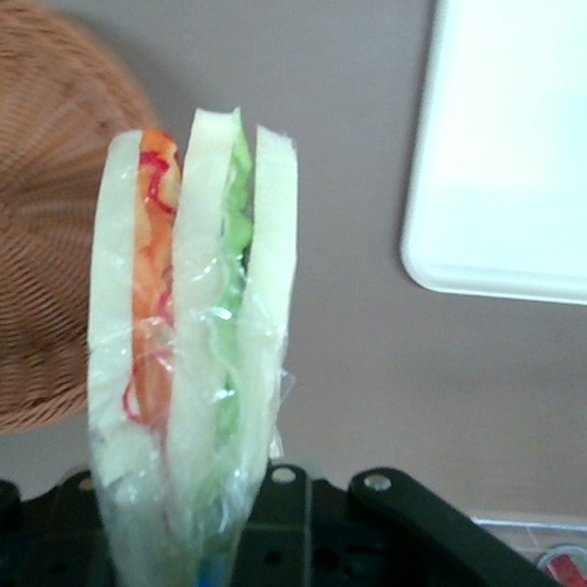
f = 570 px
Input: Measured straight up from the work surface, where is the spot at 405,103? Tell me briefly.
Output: Its height is 0.0 cm.
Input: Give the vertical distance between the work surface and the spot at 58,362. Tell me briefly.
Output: Its height is 2.6 cm.
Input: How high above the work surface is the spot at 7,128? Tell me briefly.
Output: It's 1.5 cm up.
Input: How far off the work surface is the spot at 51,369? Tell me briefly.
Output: It's 2.8 cm up.
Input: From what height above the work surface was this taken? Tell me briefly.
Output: It's 40.3 cm up.
